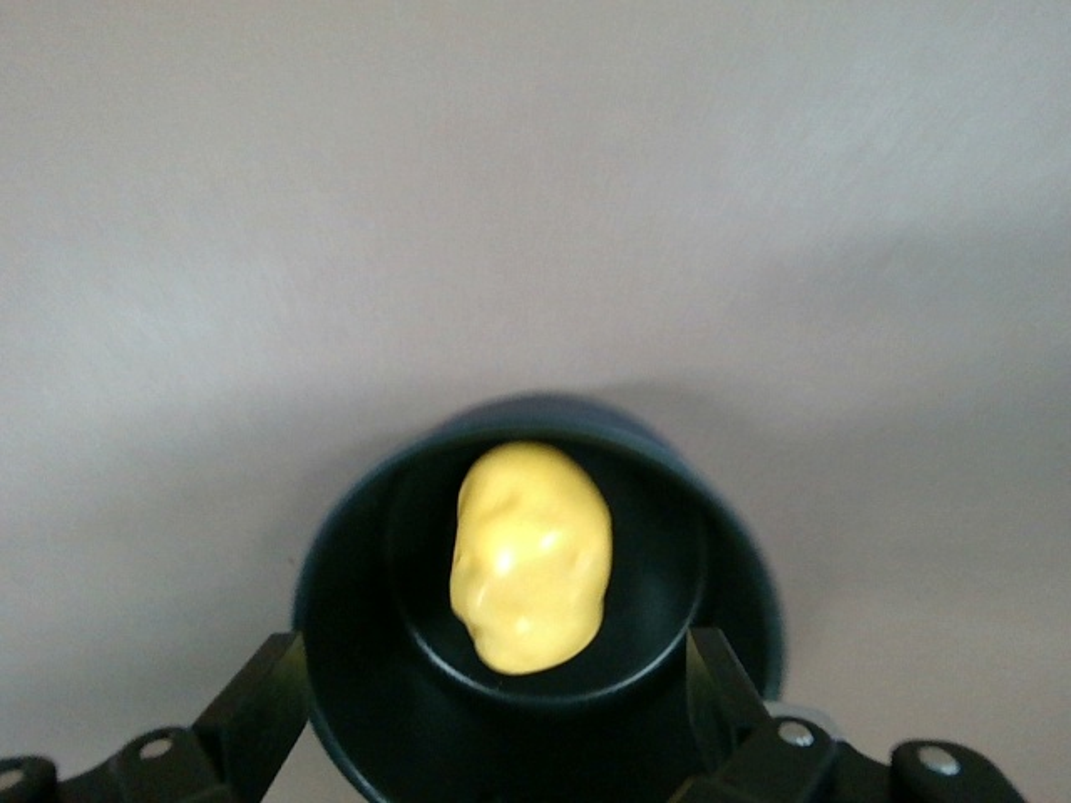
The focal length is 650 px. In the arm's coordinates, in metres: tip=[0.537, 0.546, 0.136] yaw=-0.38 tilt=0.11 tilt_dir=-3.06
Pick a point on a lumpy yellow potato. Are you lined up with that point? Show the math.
Lumpy yellow potato: at (529, 576)
Going straight down, the gripper lands at: (527, 533)
Error right in the picture ≈ 0.001 m
Error up in the picture ≈ -0.016 m
Picture right, in the arm's axes = (cos(yaw), sin(yaw)) = (cos(-0.38), sin(-0.38)) = (0.929, -0.371)
Picture up, in the arm's axes = (-sin(yaw), cos(yaw)) = (0.371, 0.929)
Move = error right × picture right + error up × picture up = 0.001 × (0.929, -0.371) + (-0.016) × (0.371, 0.929) = (-0.005, -0.015) m
Target = tip + move = (0.537, 0.546) + (-0.005, -0.015) = (0.532, 0.531) m
Distance to move = √((-0.005)² + (-0.015)²) = 0.016 m
Lined up (within 0.02 m)? 0.016 < 0.02, so yes
